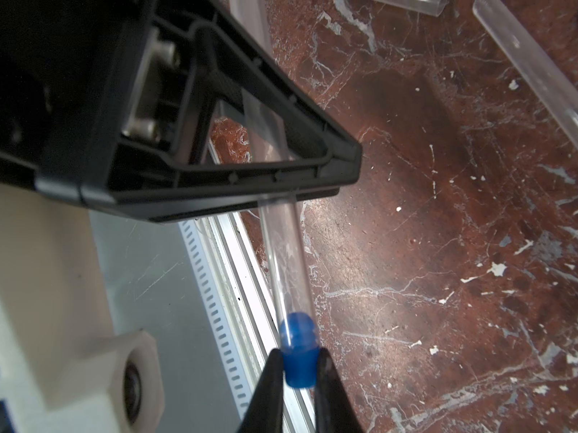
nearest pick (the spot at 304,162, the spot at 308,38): The spot at 304,162
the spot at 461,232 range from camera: 19.3 cm
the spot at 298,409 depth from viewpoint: 28.7 cm
